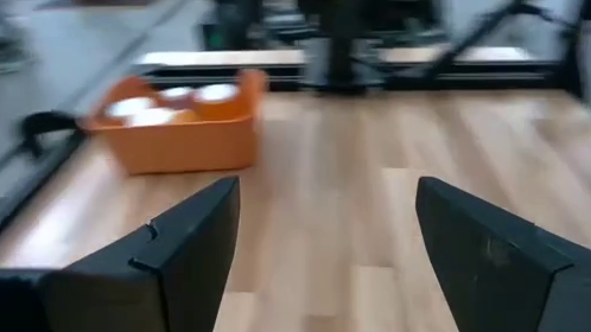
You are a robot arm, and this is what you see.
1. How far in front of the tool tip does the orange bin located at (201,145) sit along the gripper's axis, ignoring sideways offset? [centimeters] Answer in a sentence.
The remaining forward travel before the fingers are even with the orange bin located at (201,145) is 31 cm.
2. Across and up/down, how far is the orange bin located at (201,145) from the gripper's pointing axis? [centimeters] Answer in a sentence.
The sideways and vertical offset from the gripper's axis to the orange bin located at (201,145) is 12 cm left and 11 cm down.
